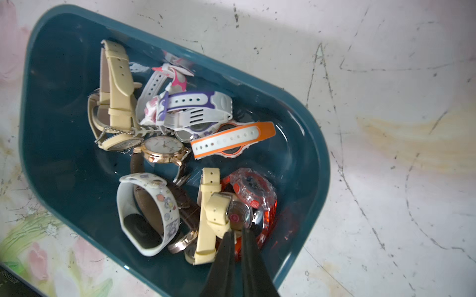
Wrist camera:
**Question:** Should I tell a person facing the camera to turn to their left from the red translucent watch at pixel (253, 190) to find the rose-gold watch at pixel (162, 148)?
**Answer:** No

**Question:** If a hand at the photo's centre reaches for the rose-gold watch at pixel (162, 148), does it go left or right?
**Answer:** Left

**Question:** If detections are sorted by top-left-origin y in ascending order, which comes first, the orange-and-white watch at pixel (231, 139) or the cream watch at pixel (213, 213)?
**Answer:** The orange-and-white watch

